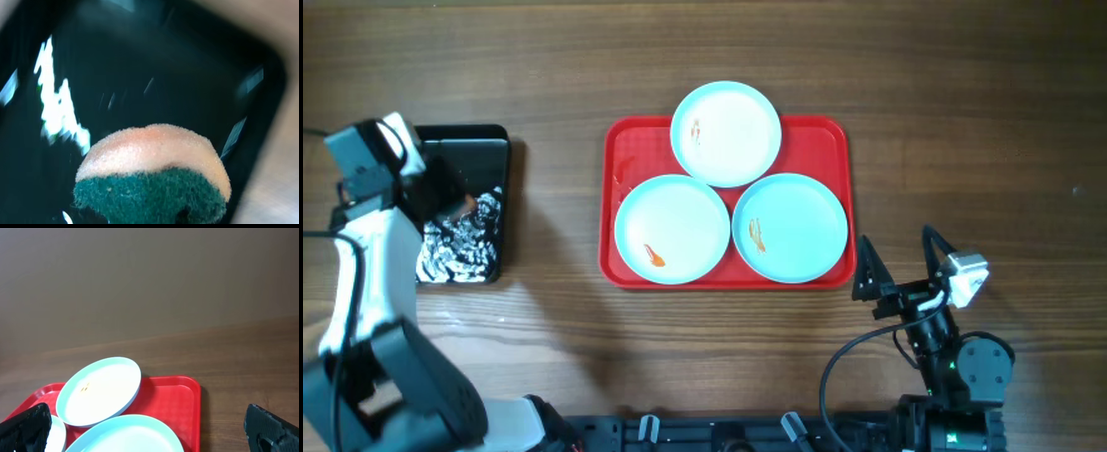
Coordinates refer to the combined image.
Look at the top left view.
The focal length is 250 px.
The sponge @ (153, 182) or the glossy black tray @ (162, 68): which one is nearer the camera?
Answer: The sponge.
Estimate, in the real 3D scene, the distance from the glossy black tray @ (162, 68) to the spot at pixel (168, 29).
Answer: Approx. 3 centimetres.
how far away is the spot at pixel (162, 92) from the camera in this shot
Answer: Approx. 20 centimetres.
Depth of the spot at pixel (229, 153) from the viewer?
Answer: Approx. 20 centimetres.
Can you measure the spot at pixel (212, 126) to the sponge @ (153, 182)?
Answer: Approx. 15 centimetres.
